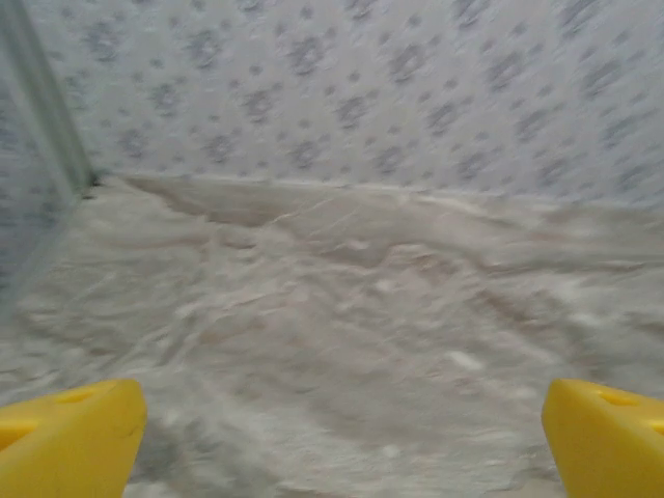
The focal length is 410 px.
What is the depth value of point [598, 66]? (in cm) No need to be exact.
47 centimetres

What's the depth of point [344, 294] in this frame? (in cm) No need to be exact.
43 centimetres

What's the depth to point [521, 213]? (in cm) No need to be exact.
55 centimetres

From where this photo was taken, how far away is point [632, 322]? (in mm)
429 millimetres

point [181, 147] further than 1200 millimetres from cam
no

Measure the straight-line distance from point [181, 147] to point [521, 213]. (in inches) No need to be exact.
19 inches

